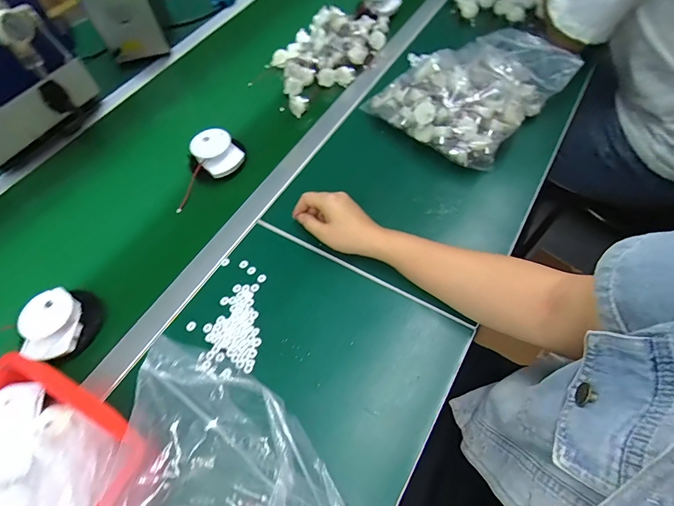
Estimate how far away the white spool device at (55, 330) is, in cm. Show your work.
Opposite edges: (16, 323), (103, 323)
True size ≈ 11.4 cm
Size in pixels = 103 - 16 = 87 px
Focal length ≈ 380 px
Distance = focal length * true size / size in pixels = 380 * 11.4 / 87 = 49.8 cm
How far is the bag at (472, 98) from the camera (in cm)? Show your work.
Opposite edges: (362, 108), (582, 60)
True size ≈ 38.6 cm
Size in pixels = sqrt((582 - 362)^2 + (108 - 60)^2) = 225 px
Distance = focal length * true size / size in pixels = 380 * 38.6 / 225 = 65.2 cm
